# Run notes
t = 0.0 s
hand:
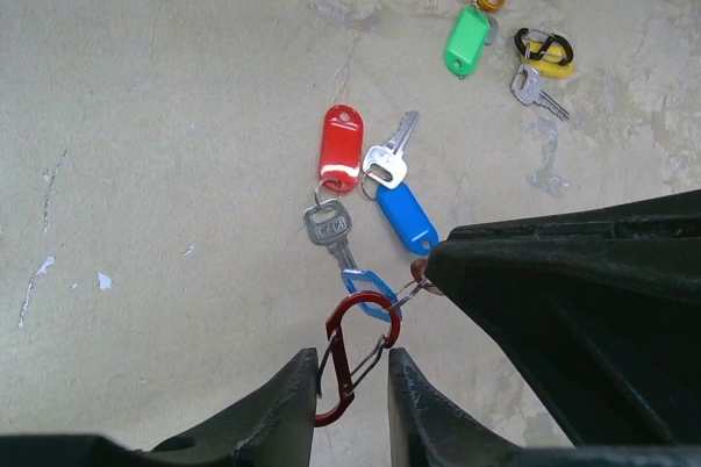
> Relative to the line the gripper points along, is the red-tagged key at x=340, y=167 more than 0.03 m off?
no
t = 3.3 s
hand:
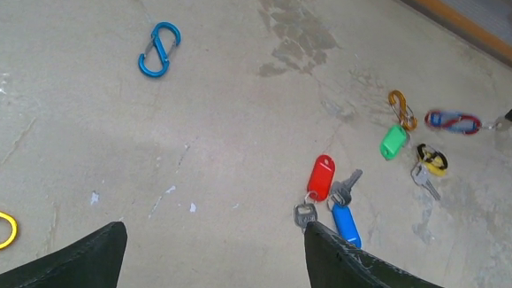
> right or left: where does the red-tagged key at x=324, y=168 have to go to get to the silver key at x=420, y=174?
right
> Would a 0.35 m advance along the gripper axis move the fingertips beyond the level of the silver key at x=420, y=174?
yes
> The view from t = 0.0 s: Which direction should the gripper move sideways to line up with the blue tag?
right
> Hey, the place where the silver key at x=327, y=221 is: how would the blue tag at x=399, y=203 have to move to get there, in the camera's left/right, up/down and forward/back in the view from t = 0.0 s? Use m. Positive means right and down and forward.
-0.038, 0.012, -0.014
